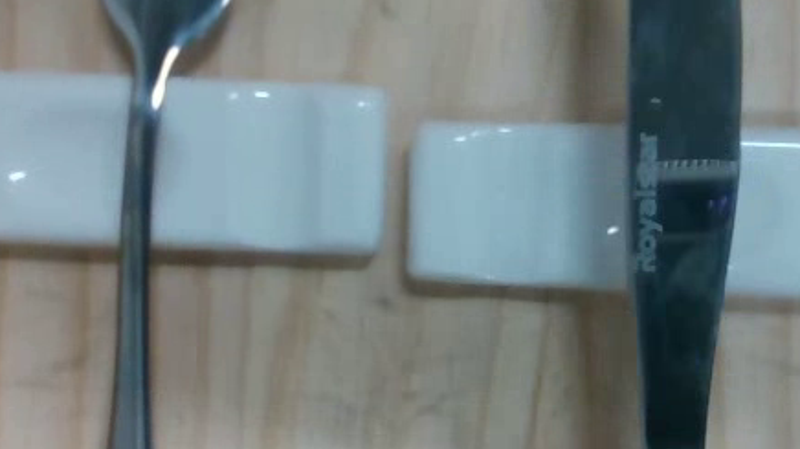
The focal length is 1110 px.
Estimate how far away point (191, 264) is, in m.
0.238
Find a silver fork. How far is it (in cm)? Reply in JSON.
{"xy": [131, 303], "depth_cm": 23.7}
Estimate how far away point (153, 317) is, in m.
0.239
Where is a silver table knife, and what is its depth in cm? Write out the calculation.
Pixel: (681, 229)
Opposite edges: (630, 225), (733, 225)
Apparent span = 733 − 630 = 103 px
Actual span ≈ 1.6 cm
Distance = focal length × actual span ÷ apparent span = 1110 × 1.6 ÷ 103 = 17.2 cm
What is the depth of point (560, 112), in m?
0.233
